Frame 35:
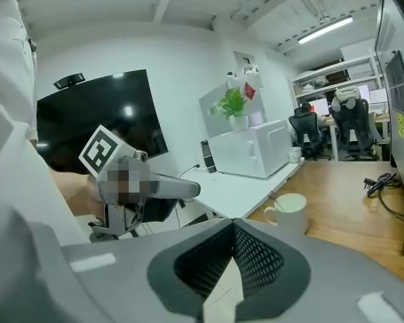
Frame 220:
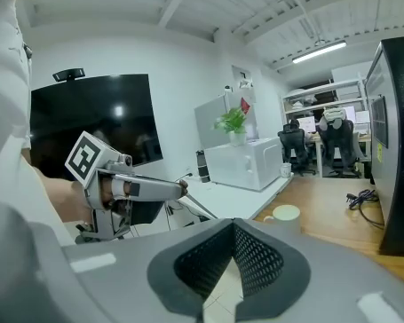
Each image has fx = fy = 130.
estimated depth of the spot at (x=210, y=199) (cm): 75
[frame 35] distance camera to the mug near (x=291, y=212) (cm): 25
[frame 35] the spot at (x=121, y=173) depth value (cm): 19
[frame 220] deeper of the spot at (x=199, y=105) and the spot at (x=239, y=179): spot at (x=199, y=105)
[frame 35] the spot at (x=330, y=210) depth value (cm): 27
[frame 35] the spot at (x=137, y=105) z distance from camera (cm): 97
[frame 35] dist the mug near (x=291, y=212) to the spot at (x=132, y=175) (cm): 32
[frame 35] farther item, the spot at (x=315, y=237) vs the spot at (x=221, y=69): spot at (x=221, y=69)
